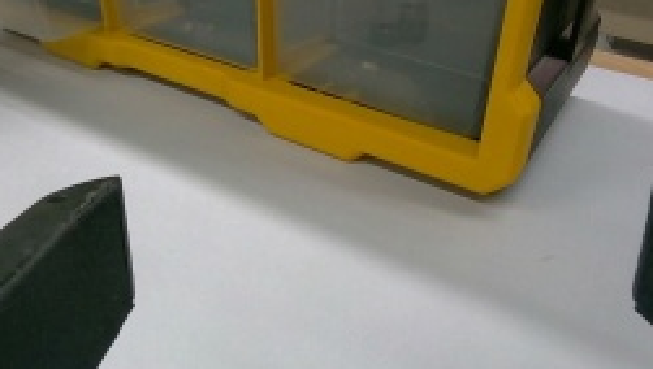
Operator: is point (383, 232) nearer to camera compared to point (347, 336)
Write 1 for yes and 0 for no.
Robot: 0
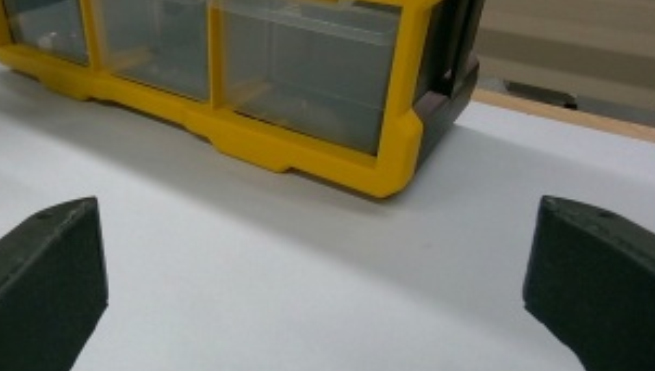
Operator: is point (259, 274) nearer to camera compared to point (541, 20)
Write 1 for yes and 0 for no.
Robot: 1
